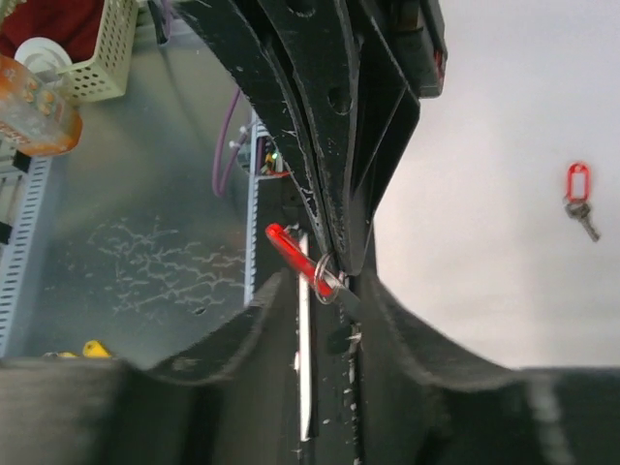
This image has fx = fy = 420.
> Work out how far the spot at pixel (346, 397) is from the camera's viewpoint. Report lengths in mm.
It's about 452 mm away.
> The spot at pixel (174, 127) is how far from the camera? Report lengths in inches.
Maybe 25 in.
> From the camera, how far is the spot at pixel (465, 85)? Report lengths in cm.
The depth is 57 cm.
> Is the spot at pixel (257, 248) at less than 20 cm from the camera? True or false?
False.
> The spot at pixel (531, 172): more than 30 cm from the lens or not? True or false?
True.
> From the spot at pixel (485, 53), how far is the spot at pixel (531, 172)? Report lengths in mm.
Estimated: 197 mm.
